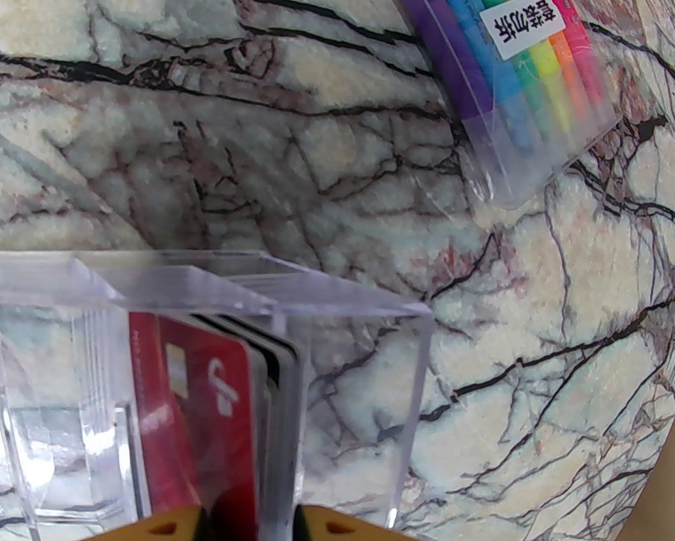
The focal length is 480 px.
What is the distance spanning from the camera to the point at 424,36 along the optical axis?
15.6 cm

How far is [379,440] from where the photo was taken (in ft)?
0.614

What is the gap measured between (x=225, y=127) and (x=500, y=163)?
0.099 meters

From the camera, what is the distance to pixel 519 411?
0.219 m

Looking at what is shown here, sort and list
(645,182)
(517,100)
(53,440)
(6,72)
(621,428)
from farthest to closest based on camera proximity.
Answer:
(621,428) → (645,182) → (517,100) → (53,440) → (6,72)

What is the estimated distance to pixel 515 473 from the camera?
0.758ft

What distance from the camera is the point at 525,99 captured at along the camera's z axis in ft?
0.538

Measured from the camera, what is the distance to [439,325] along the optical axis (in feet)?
0.612

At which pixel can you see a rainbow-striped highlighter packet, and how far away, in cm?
(484,25), 15.3 cm

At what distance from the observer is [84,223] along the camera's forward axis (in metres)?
0.130

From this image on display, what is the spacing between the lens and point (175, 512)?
0.255ft

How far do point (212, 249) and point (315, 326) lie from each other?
0.045m

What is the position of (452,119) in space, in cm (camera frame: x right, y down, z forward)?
(4.6, -5.7, 17.2)

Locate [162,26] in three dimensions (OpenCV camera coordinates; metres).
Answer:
(-0.052, -0.077, 0.127)

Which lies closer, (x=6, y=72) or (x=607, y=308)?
(x=6, y=72)

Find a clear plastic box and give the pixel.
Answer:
[59,345]

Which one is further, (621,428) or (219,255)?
(621,428)

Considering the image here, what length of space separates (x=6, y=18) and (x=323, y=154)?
11.7cm

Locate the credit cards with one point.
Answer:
(215, 380)

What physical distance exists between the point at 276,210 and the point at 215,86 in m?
0.044
